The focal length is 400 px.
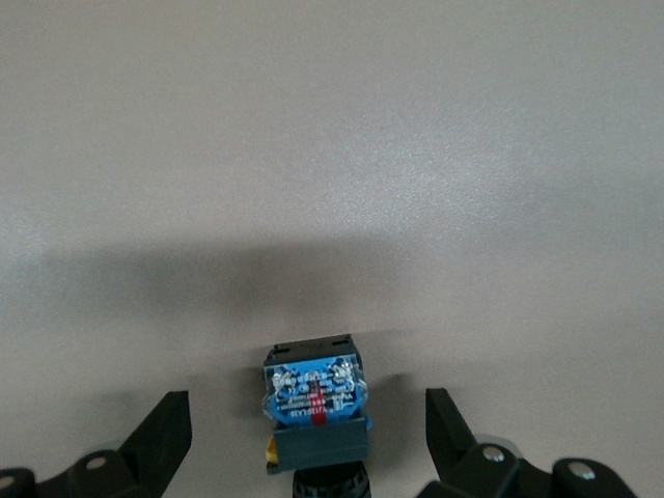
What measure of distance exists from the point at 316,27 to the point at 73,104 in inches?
3.82

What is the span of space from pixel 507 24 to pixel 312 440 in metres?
0.168

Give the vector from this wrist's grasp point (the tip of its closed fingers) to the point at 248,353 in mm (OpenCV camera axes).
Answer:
(-23, -19, -7)

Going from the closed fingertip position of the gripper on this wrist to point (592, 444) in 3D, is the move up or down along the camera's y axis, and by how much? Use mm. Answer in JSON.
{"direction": "down", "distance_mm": 20}

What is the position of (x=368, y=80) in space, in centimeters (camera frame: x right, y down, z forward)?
(1.3, -6.5, 15.3)

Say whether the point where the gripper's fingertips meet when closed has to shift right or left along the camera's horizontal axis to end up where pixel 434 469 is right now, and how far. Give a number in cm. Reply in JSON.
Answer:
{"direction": "right", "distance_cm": 5.1}

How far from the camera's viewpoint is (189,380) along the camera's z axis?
157mm

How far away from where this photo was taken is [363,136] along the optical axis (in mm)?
154

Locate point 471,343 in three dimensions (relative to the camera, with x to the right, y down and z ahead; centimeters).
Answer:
(5.5, 3.7, 15.9)

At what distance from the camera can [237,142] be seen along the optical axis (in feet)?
0.502

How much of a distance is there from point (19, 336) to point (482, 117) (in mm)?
199

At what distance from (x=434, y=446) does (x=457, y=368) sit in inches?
1.37

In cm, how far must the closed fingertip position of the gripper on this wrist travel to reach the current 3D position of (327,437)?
3.5

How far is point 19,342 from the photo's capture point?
0.508ft

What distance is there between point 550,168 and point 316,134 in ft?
0.303

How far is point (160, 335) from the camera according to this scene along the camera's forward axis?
15.6cm

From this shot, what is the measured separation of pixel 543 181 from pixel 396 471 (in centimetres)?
13.0

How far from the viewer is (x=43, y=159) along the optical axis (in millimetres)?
152

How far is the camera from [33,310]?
154 mm

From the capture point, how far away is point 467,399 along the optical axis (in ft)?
0.526

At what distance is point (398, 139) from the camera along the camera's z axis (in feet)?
0.507

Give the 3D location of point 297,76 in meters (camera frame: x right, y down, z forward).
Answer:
(-0.014, -0.066, 0.152)
